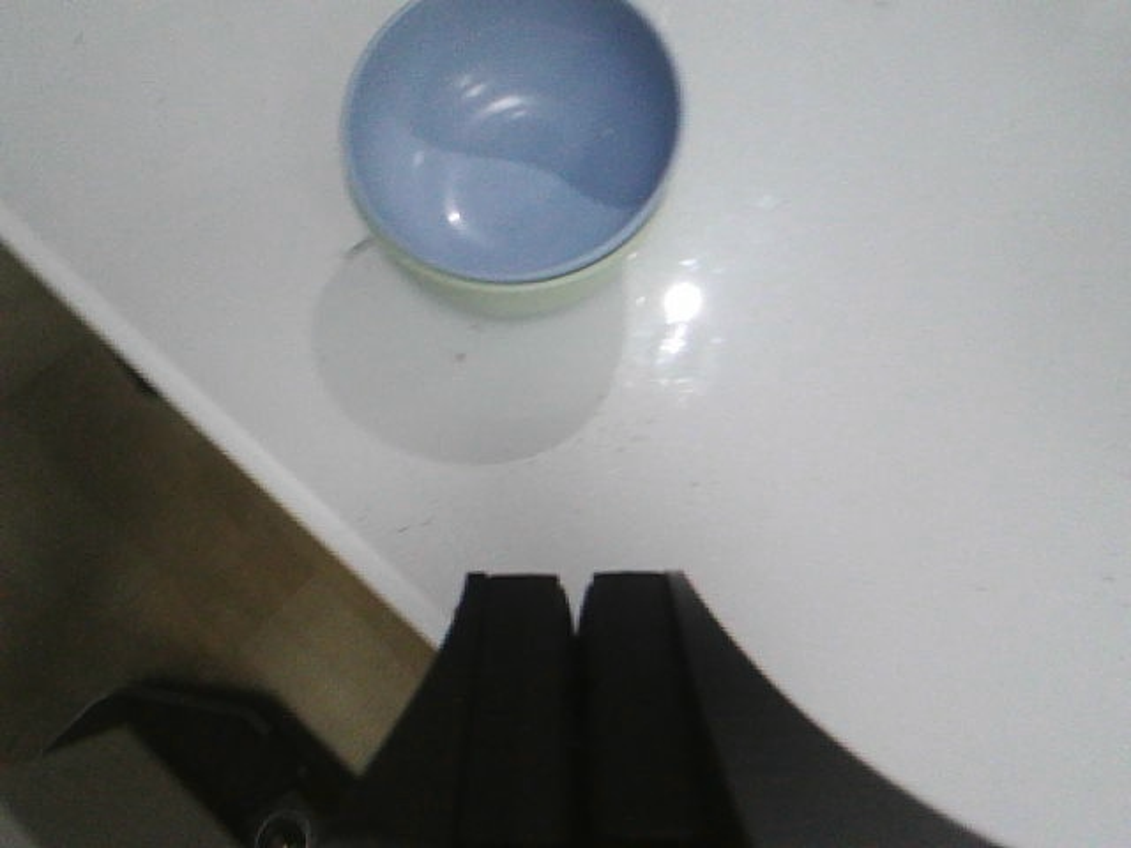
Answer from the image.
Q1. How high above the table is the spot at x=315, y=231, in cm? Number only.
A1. 0.0

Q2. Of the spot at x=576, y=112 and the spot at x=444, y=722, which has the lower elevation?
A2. spot at x=576, y=112

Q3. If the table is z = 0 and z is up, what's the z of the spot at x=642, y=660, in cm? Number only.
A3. 24.6

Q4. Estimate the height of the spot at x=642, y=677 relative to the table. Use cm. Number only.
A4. 24.8

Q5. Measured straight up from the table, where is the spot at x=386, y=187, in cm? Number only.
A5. 4.4

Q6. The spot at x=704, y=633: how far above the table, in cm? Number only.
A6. 24.6

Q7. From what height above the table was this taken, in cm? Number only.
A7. 34.4

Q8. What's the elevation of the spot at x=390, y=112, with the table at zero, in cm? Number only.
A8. 5.3

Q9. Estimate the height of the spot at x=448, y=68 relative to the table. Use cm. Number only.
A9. 5.3

